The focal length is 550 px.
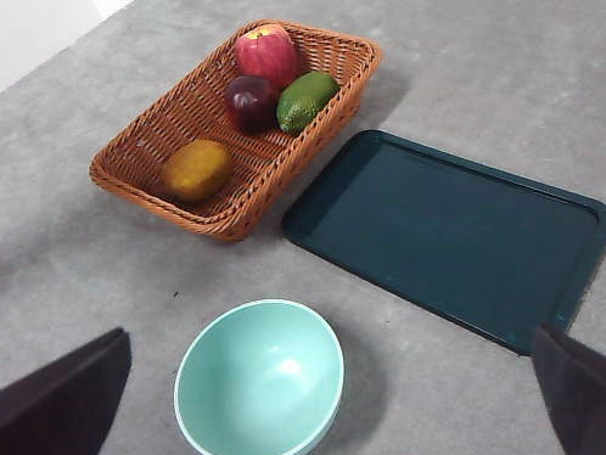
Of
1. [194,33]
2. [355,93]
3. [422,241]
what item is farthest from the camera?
[194,33]

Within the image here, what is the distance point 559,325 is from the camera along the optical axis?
0.41 m

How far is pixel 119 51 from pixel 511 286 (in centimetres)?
64.5

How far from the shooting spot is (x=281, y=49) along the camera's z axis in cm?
60.6

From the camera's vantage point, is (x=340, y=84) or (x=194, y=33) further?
(x=194, y=33)

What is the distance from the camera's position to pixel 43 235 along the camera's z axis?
600mm

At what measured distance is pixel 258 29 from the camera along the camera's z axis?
0.62 metres

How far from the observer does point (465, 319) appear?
431 mm

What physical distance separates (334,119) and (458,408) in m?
0.30

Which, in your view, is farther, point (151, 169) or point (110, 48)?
point (110, 48)

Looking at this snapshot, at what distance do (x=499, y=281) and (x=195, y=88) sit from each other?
386mm

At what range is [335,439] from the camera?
40.4cm

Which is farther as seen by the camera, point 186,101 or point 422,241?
point 186,101

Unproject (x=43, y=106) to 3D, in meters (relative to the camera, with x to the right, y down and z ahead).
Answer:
(-0.349, -0.164, 0.759)

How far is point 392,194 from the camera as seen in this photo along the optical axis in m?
0.53

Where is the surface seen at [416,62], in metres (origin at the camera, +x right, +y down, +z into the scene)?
(0.137, -0.199, 0.651)

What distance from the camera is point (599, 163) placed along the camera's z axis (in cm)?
50.1

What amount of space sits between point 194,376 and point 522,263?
0.28m

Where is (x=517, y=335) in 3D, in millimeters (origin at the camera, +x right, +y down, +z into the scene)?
(163, 82, 413)

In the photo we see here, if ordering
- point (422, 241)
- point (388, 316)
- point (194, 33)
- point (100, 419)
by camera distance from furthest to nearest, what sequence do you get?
1. point (194, 33)
2. point (422, 241)
3. point (388, 316)
4. point (100, 419)

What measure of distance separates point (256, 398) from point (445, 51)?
0.46 metres

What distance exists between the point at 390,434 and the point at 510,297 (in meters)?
0.14

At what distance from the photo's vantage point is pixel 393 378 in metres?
0.42
